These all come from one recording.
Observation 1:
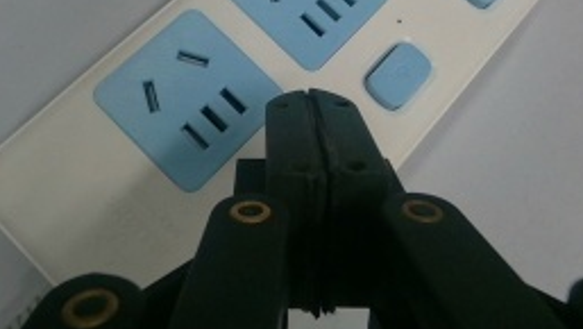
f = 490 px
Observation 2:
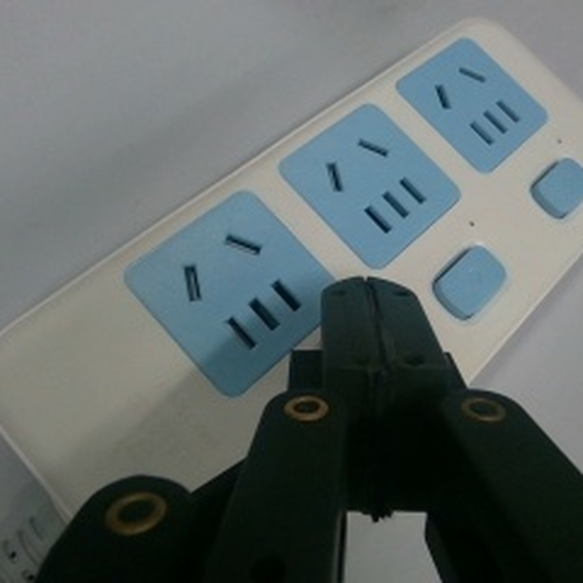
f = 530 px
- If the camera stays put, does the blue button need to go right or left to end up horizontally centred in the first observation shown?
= left
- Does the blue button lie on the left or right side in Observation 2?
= right
